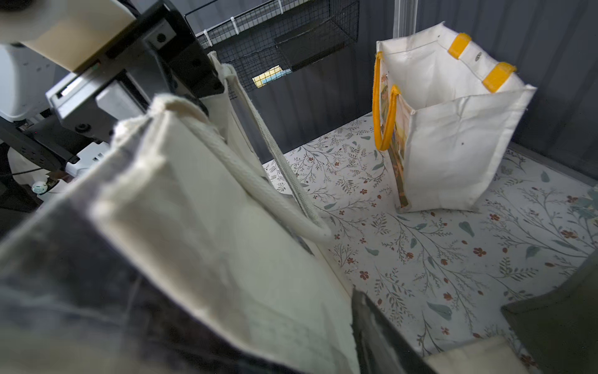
the bag at (449, 103) physical width: 27.2 centimeters
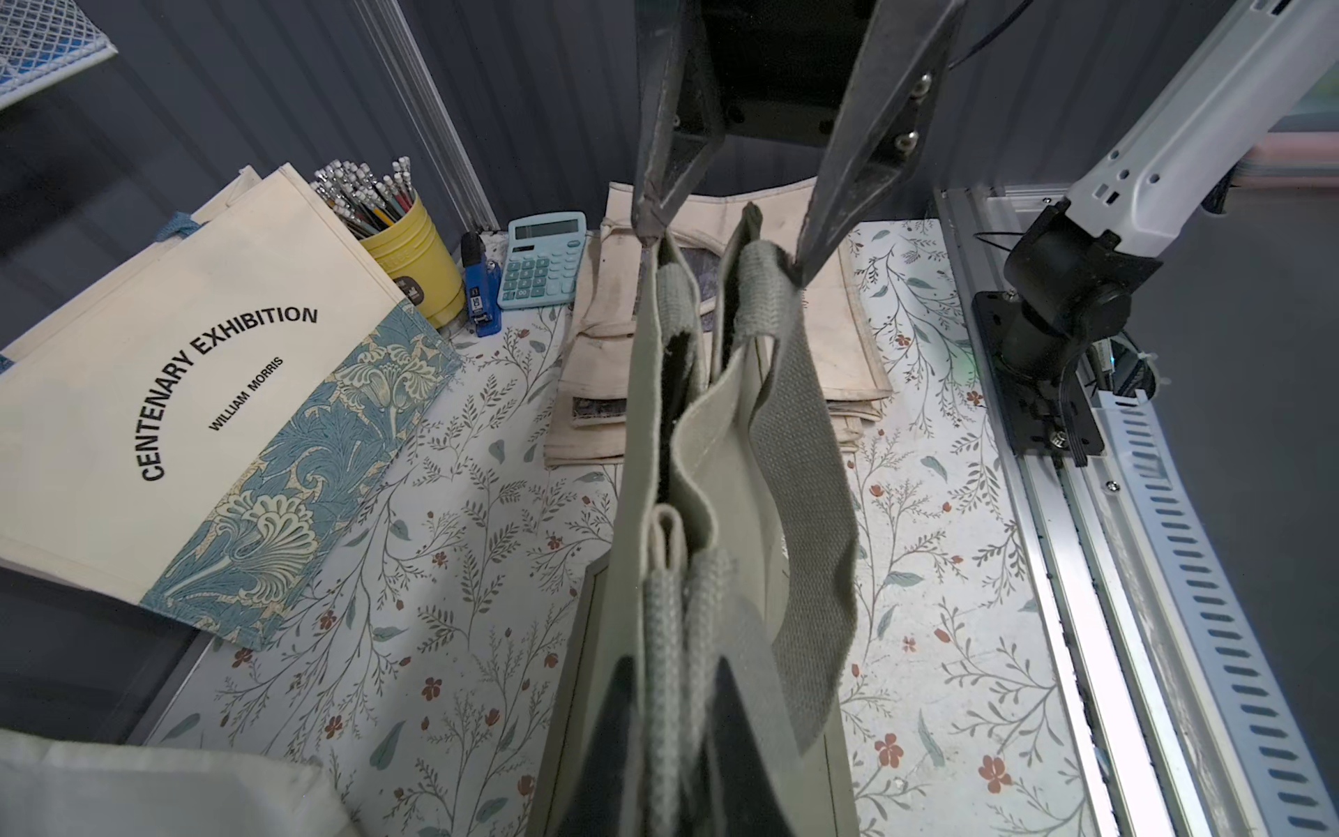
the yellow pencil cup at (406, 248) physical width: 7.1 centimeters
